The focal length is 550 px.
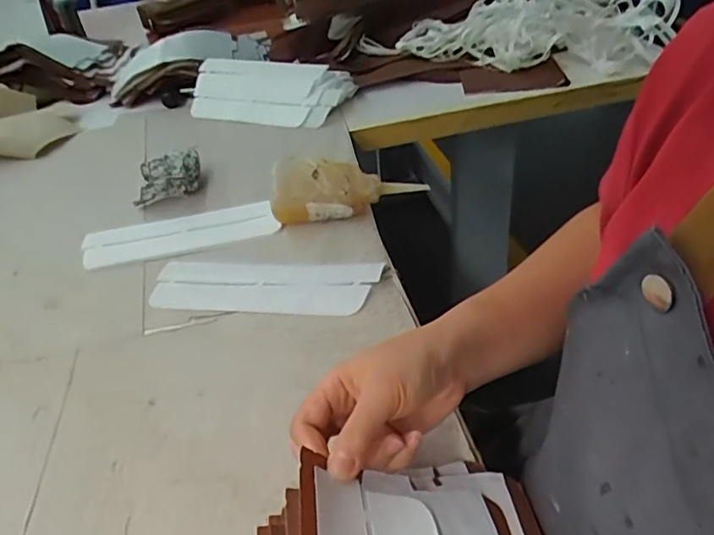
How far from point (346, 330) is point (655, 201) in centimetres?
27.4

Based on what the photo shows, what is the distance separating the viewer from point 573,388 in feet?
0.822

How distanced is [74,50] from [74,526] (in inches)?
32.76

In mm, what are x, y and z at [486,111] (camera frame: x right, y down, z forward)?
(177, -214, 755)

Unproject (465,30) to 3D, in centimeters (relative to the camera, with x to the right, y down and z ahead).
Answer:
(16.9, -36.7, 85.4)

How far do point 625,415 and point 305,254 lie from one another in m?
0.393

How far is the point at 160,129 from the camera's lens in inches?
34.01

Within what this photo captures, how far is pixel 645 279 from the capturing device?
0.210 metres

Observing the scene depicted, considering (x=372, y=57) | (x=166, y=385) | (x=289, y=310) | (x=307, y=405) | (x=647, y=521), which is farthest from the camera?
(x=372, y=57)

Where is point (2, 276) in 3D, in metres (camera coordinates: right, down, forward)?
(-0.381, 0.010, 0.592)

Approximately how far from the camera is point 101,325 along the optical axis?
0.513 metres

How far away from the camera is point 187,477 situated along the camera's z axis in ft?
1.235

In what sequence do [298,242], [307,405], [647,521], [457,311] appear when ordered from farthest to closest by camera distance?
[298,242] → [457,311] → [307,405] → [647,521]

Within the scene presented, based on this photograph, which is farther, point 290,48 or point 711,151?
point 290,48

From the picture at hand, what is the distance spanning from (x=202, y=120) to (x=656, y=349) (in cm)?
80.2

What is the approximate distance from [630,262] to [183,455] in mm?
320

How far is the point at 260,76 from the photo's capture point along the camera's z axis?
2.753ft

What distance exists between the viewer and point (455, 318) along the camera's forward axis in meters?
0.355

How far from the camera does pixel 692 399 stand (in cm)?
18.3

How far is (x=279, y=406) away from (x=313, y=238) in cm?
21.6

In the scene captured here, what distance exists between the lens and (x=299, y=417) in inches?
12.26

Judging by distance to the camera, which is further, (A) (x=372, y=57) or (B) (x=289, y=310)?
(A) (x=372, y=57)

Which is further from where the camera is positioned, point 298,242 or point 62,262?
point 62,262
